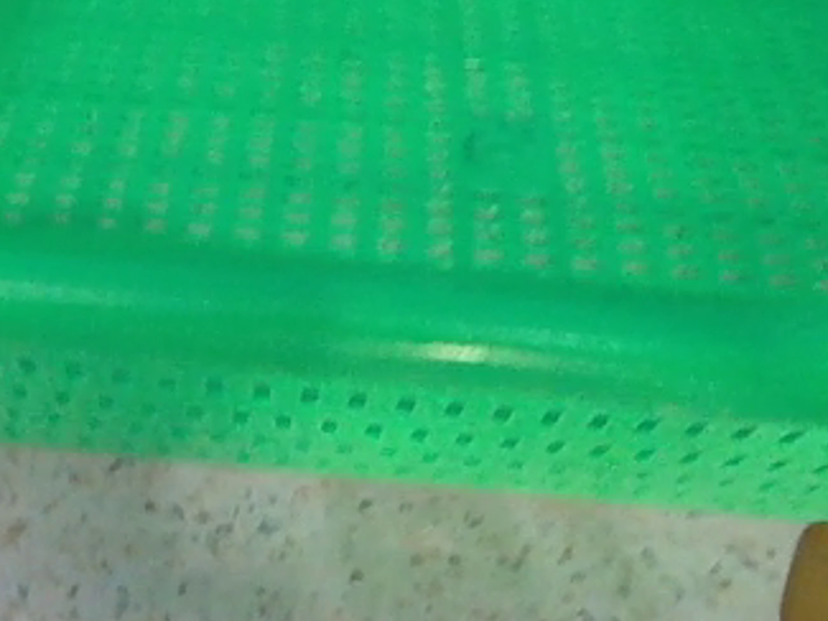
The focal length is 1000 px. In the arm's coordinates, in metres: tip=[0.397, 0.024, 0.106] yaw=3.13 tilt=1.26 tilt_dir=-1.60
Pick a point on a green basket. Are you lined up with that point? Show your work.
Green basket: pixel (472, 97)
Going straight down, the gripper lands: below the image
Gap right in the image ≈ 0.059 m
Gap up in the image ≈ 0.182 m
Image right, in the arm's axes = (cos(yaw), sin(yaw)) = (cos(3.13), sin(3.13)) = (-1.000, 0.012)
Image up, in the arm's axes = (-sin(yaw), cos(yaw)) = (-0.012, -1.000)
Move = gap right · image right + gap up · image up = 0.059 · (-1.000, 0.012) + 0.182 · (-0.012, -1.000) = (-0.061, -0.181) m
Target = tip + move = (0.397, 0.024) + (-0.061, -0.181) = (0.336, -0.157) m
Length of the move = √((-0.061)² + (-0.181)²) = 0.191 m
Lined up (within 0.02 m)? 0.191 ≥ 0.02, so no
